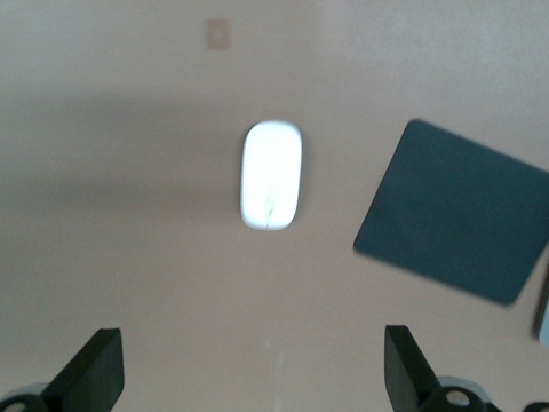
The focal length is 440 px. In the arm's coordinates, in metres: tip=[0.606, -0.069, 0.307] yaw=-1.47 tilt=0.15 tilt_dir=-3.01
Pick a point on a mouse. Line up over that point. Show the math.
Mouse: pixel (273, 144)
Spot straight below the gripper: (271, 157)
Gap right in the picture ≈ 0.002 m
Gap up in the picture ≈ 0.013 m
Picture right, in the arm's axes = (cos(yaw), sin(yaw)) = (cos(-1.47), sin(-1.47)) = (0.101, -0.995)
Picture up, in the arm's axes = (-sin(yaw), cos(yaw)) = (0.995, 0.101)
Move = gap right × picture right + gap up × picture up = 0.002 × (0.101, -0.995) + 0.013 × (0.995, 0.101) = (0.013, -0.001) m
Target = tip + move = (0.606, -0.069) + (0.013, -0.001) = (0.619, -0.070) m
Length of the move = √(0.013² + (-0.001)²) = 0.013 m
Lined up before moving (within 0.02 m)? 0.013 < 0.02, so yes
